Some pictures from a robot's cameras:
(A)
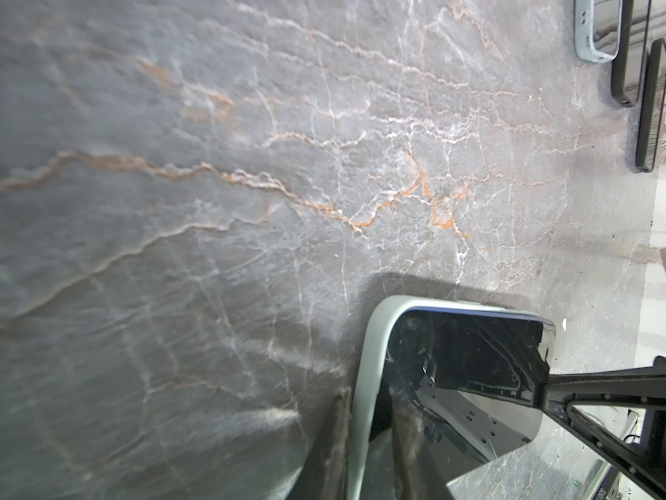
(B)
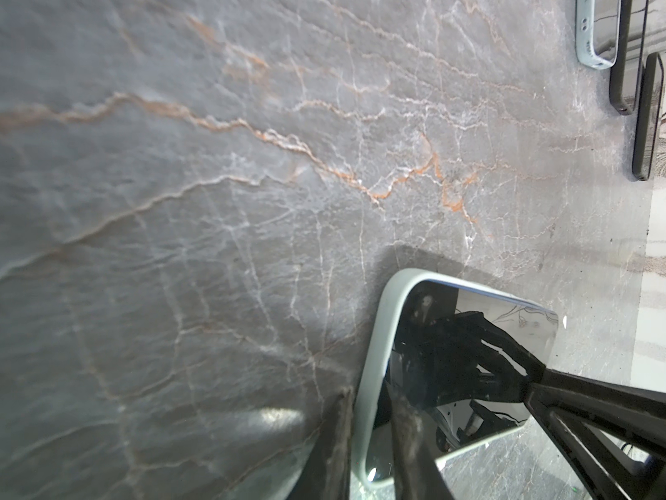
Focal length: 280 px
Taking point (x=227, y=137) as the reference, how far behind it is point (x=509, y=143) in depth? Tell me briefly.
Roughly 7.4 centimetres farther from the camera.

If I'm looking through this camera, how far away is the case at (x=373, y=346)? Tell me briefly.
10.1 centimetres.

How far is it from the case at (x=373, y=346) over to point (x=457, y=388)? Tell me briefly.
5.6 centimetres or so.

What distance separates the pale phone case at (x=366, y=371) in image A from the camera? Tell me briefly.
9.7 centimetres or so.

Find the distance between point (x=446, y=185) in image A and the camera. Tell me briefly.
Depth: 11.9 centimetres.

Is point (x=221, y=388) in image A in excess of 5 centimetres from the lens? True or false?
true

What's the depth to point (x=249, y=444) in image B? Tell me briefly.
Estimated at 8.3 centimetres.

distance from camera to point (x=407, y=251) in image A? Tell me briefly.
Somewhere near 11.0 centimetres.

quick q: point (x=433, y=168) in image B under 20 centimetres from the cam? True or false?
true

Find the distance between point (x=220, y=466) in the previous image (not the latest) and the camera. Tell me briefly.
Close to 8.0 centimetres.

